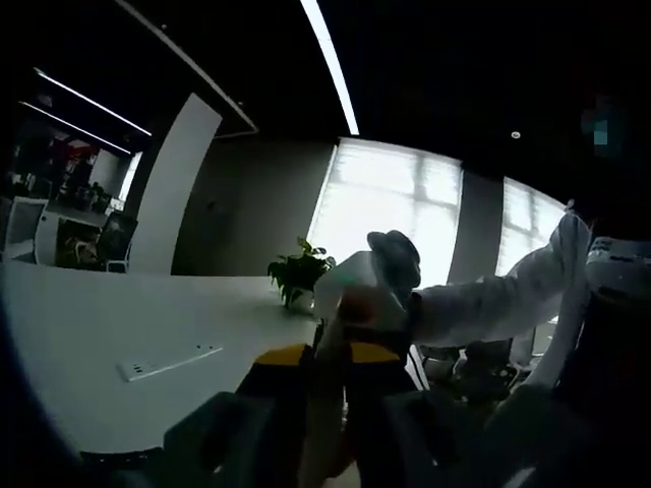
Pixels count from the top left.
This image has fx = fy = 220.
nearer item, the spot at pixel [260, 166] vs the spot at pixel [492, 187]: the spot at pixel [492, 187]
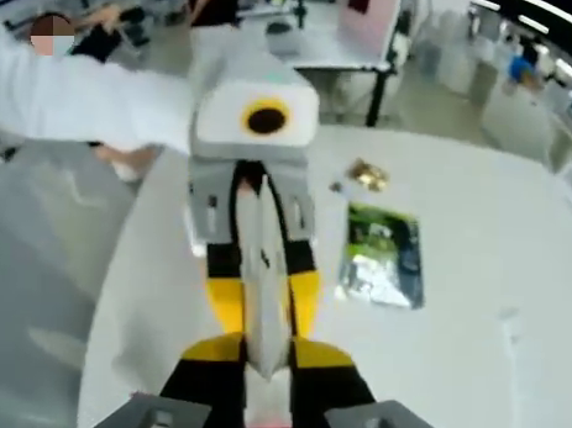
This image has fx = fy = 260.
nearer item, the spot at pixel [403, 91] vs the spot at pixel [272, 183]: the spot at pixel [272, 183]
